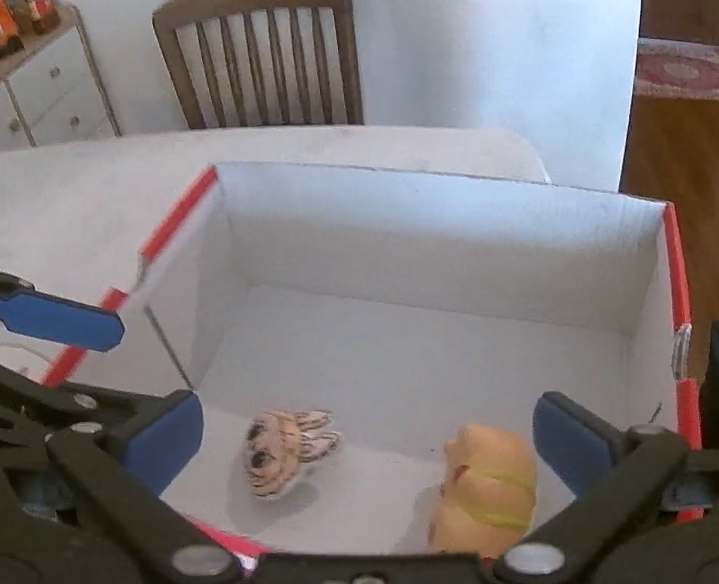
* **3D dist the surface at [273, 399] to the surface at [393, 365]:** 8 cm
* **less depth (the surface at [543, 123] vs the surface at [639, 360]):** the surface at [639, 360]
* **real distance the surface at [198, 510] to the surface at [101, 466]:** 24 cm
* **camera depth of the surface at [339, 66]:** 111 cm
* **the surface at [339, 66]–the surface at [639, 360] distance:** 99 cm
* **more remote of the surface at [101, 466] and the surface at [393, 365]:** the surface at [393, 365]
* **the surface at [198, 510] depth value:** 29 cm
